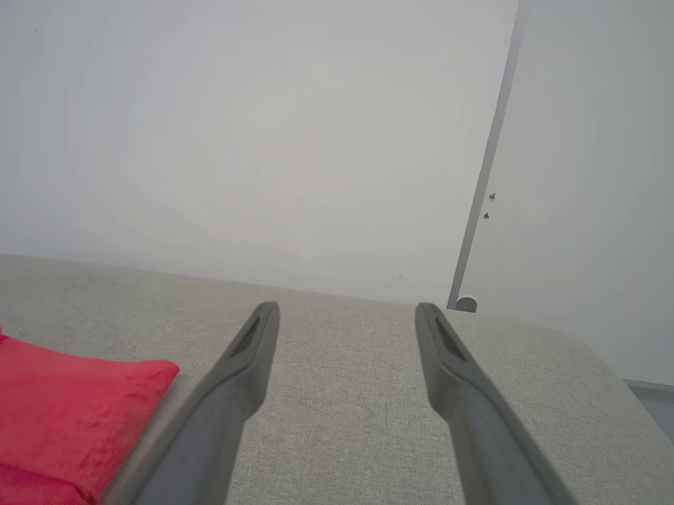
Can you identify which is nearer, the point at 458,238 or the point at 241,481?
the point at 241,481

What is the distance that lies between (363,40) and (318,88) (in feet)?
0.306

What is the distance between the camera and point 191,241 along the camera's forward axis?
0.675m

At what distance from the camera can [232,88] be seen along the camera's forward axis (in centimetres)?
54.8

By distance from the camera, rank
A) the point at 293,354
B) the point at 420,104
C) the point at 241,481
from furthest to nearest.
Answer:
the point at 420,104 → the point at 293,354 → the point at 241,481

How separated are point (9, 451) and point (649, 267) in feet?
2.854

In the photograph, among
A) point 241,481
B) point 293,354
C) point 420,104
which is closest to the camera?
point 241,481

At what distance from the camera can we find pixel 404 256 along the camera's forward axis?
2.082 ft

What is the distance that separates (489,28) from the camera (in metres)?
0.465

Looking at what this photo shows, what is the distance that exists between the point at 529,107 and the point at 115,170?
28.03 inches

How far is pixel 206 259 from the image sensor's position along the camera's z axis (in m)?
0.687

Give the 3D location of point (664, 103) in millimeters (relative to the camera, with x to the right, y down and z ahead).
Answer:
(495, -226, 496)

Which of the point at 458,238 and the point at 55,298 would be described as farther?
the point at 458,238

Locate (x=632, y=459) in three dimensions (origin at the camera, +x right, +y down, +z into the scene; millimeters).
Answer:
(249, 175, 279)

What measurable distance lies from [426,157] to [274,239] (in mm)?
305

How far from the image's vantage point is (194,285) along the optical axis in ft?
1.581

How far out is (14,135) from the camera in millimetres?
629

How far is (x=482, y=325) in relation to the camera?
1.450 ft

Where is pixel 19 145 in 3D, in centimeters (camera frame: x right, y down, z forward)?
(-59.2, -20.0, 63.6)

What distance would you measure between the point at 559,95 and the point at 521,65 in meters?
0.075

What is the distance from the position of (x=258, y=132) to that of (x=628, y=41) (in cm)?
56.6

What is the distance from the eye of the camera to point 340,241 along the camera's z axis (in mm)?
638

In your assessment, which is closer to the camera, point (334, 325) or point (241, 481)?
point (241, 481)
